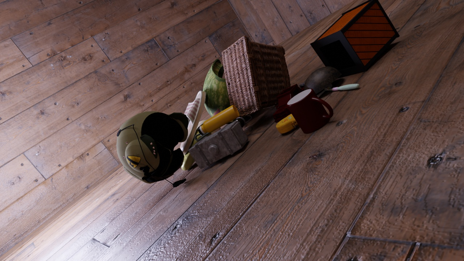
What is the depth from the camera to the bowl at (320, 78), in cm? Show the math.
Edges: (305, 89), (329, 66)
Real size across the view ≈ 10.0 cm
Apparent size = √((329 − 305)² + (89 − 66)²) = 33 px
Focal length ≈ 330 px
Depth = focal length × real size ÷ apparent size = 330 × 10.0 ÷ 33 = 100.0 cm
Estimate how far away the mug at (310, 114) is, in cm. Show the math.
Edges: (298, 93), (322, 127)
Real size across the view ≈ 9.8 cm
Apparent size = √((322 − 298)² + (127 − 93)²) = 42 px
Depth = focal length × real size ÷ apparent size = 330 × 9.8 ÷ 42 = 77.0 cm
